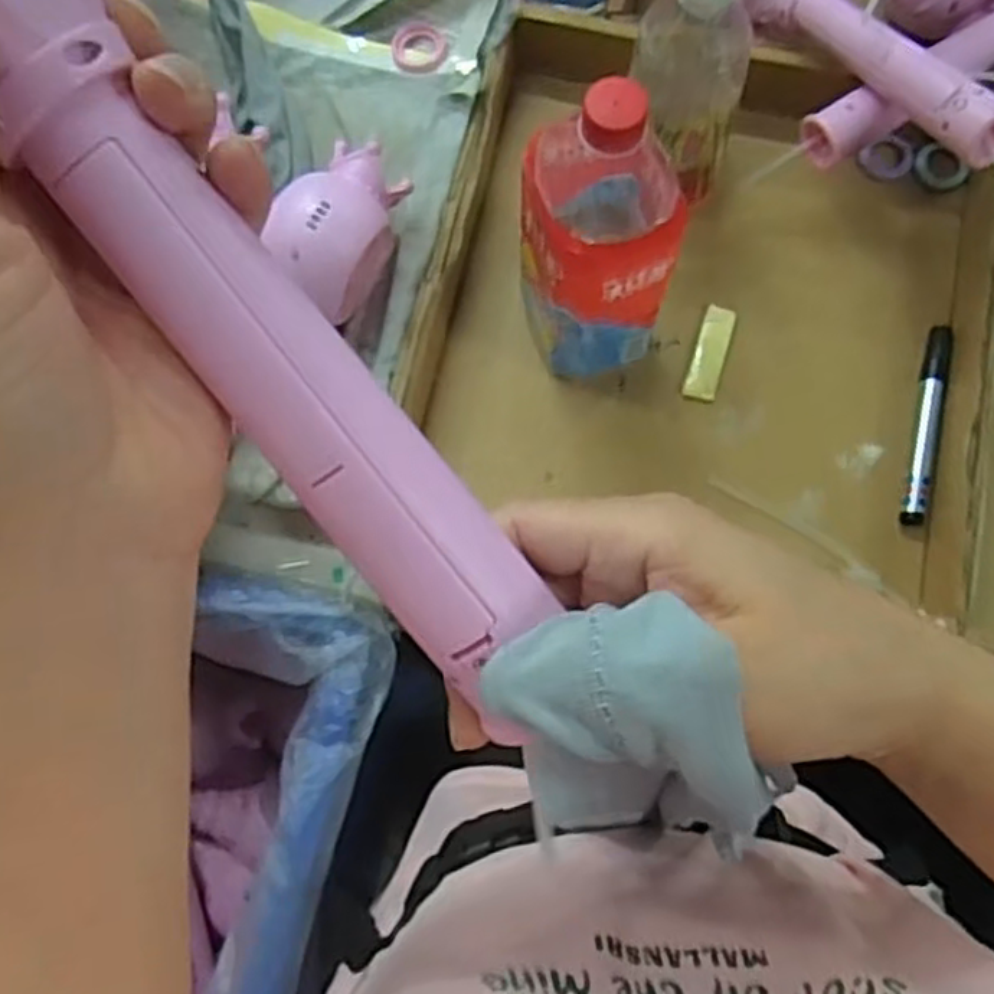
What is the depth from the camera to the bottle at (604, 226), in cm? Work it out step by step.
Edge pixels: (602, 78), (602, 375)
Real span parallel to the image plane ≈ 16.9 cm
Apparent span = 375 − 78 = 297 px
Focal length ≈ 950 px
Distance = focal length × real span ÷ apparent span = 950 × 16.9 ÷ 297 = 54.1 cm
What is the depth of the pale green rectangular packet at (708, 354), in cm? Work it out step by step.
Edge pixels: (723, 307), (695, 401)
Real span parallel to the image plane ≈ 6.5 cm
Apparent span = √((723 − 695)² + (401 − 307)²) = 98 px
Distance = focal length × real span ÷ apparent span = 950 × 6.5 ÷ 98 = 63.0 cm
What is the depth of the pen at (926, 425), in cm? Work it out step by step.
Edge pixels: (942, 324), (912, 528)
Real span parallel to the image plane ≈ 13.4 cm
Apparent span = √((942 − 912)² + (528 − 324)²) = 206 px
Distance = focal length × real span ÷ apparent span = 950 × 13.4 ÷ 206 = 61.8 cm
